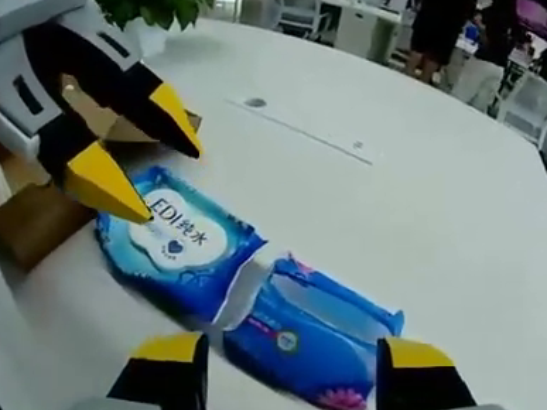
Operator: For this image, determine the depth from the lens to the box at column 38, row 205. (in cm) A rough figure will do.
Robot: 24 cm
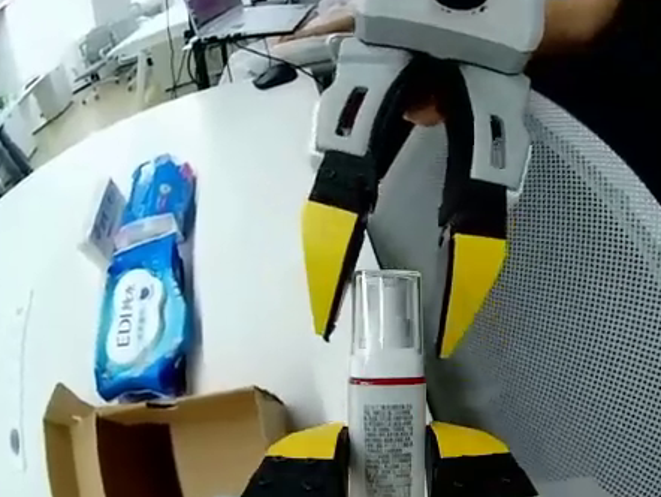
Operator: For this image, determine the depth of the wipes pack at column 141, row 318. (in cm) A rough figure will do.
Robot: 28 cm
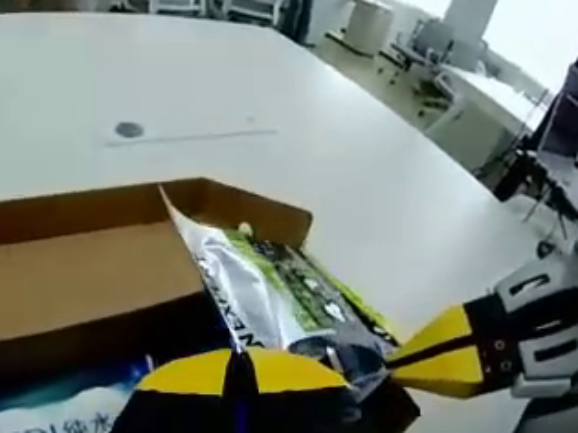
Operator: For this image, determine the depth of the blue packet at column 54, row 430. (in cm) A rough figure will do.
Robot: 19 cm
